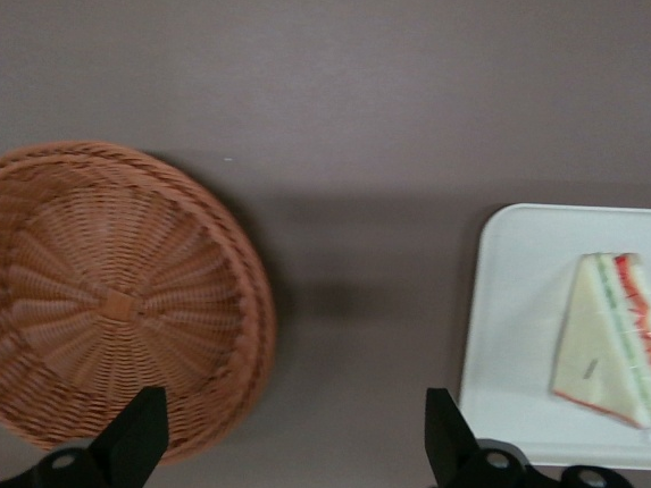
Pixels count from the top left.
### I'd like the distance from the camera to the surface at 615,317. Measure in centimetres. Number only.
35.4

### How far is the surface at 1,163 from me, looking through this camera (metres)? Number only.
0.339

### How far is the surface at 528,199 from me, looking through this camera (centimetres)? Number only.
38.5

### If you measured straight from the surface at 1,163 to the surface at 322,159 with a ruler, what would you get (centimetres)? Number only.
24.8

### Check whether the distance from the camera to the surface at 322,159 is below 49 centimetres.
Yes

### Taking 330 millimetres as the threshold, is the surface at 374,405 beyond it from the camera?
Yes

